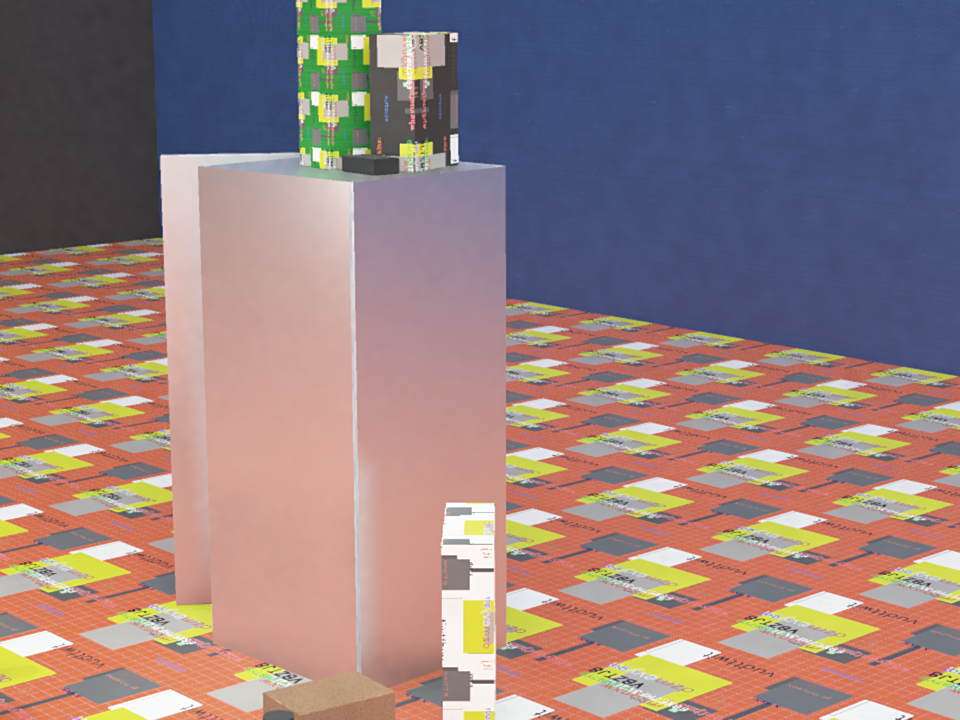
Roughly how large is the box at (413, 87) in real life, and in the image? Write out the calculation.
Real size ~ 15.6 cm
Edge pixels: (413, 32), (413, 171)
Apparent size = 171 - 32 = 139 px
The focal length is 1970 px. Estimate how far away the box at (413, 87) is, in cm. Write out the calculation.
Depth = focal length * real size / apparent size = 1970 * 15.6 / 139 = 221.1 cm
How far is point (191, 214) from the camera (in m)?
2.49
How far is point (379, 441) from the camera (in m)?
2.23
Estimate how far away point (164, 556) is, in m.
2.81
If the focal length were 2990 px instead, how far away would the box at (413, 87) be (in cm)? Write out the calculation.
Depth = focal length * real size / apparent size = 2990 * 15.6 / 139 = 335.6 cm
